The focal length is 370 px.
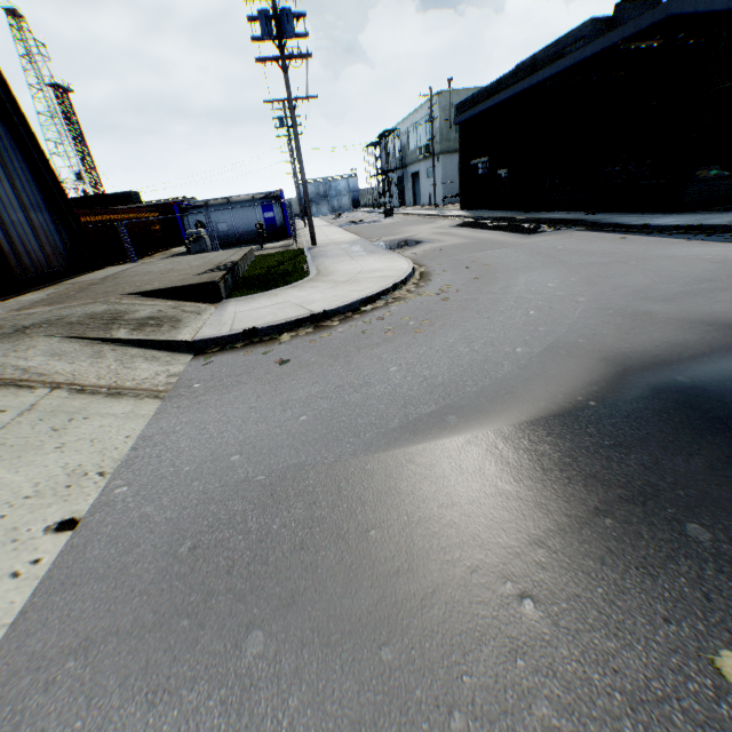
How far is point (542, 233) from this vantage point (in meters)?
13.7

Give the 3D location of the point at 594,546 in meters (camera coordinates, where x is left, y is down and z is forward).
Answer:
(-1.36, 1.07, 2.18)

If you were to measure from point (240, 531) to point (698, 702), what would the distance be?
8.28 ft

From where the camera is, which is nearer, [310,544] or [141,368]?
[310,544]

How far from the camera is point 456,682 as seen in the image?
1.67 metres

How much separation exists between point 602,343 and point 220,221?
24716 mm

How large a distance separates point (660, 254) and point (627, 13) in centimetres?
1868

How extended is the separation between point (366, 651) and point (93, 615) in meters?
1.66

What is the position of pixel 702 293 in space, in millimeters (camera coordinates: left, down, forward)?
(-5392, -1163, 5859)

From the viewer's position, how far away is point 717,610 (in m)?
1.80

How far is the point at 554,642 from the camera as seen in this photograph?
1761mm

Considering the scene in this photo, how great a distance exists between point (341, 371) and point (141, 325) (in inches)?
168

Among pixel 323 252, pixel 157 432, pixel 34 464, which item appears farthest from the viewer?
pixel 323 252

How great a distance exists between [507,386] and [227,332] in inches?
187

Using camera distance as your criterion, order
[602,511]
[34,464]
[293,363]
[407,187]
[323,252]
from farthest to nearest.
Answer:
1. [407,187]
2. [323,252]
3. [293,363]
4. [34,464]
5. [602,511]

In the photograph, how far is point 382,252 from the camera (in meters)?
13.1

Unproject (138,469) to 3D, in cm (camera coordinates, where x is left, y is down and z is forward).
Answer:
(213, 97, 343)

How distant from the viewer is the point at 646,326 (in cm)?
496

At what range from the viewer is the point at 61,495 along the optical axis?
3.09 meters

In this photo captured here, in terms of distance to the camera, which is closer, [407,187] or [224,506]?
[224,506]

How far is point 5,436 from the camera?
3.61 m

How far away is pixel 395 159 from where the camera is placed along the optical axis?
1943 inches

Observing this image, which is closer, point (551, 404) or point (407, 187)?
point (551, 404)
